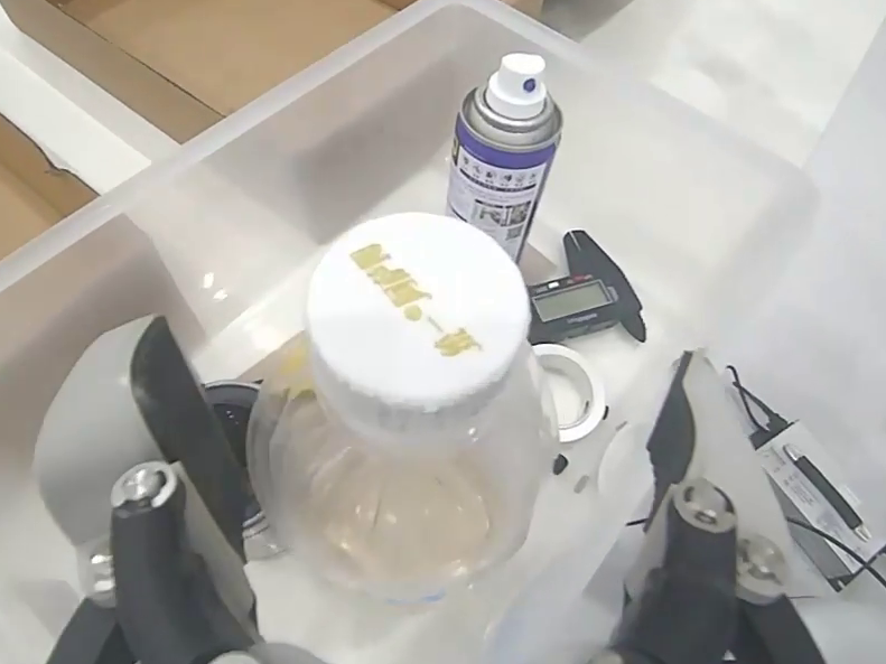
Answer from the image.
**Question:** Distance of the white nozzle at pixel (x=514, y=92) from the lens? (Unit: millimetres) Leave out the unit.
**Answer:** 203

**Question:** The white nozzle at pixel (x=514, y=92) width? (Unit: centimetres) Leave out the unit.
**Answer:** 2.1

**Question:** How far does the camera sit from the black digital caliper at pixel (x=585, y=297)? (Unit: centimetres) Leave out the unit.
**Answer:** 27.6

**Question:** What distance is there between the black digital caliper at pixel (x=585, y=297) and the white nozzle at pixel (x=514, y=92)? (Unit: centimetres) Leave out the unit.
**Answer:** 11.4

